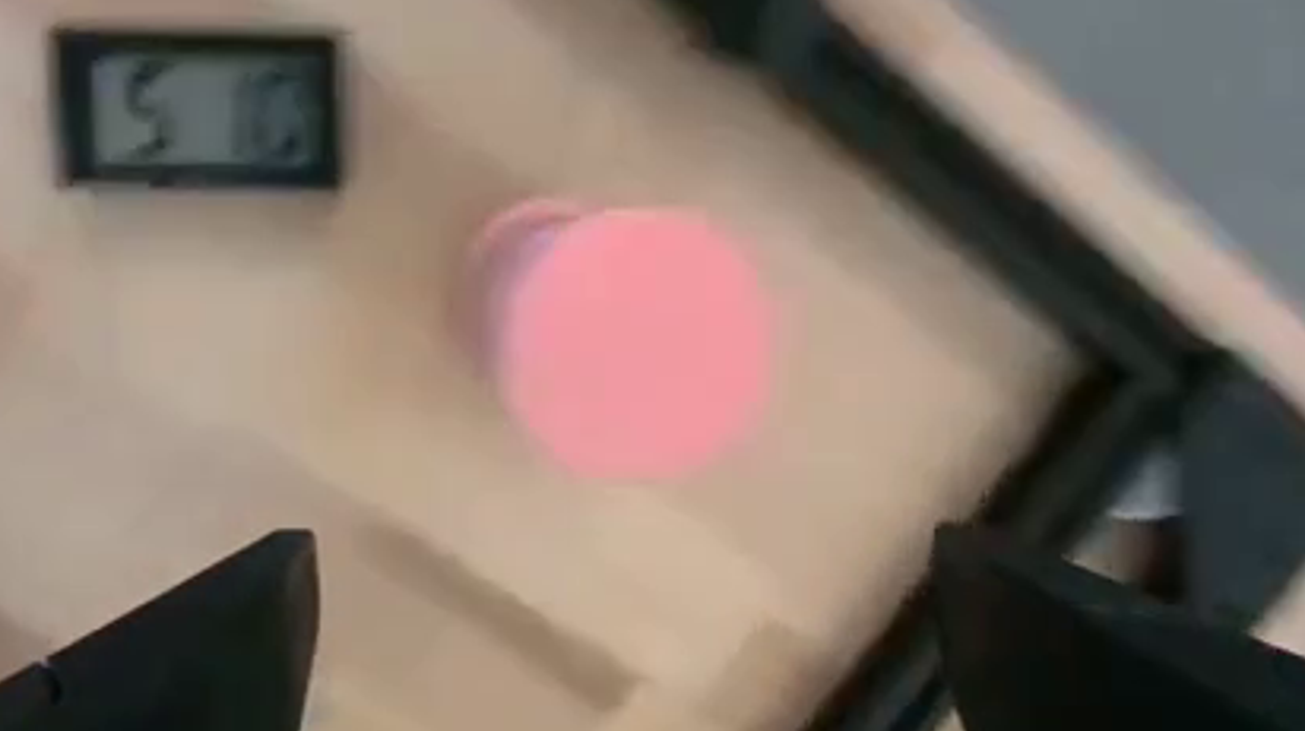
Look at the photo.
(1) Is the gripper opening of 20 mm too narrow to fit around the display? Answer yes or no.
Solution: Yes.
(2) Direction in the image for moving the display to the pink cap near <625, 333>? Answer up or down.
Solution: Down.
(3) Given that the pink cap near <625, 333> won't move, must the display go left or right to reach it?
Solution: Right.
